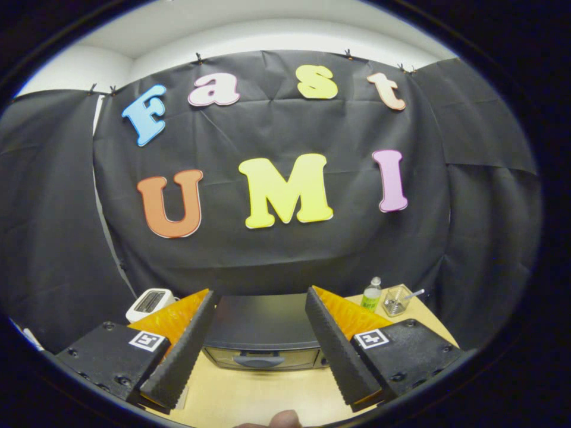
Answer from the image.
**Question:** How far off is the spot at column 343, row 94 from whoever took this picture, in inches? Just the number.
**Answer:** 27.4

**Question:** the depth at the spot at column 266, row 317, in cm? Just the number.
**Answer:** 38.7

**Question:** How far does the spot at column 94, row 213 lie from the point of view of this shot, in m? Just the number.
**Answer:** 0.560

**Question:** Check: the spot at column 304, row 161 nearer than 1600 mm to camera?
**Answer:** yes

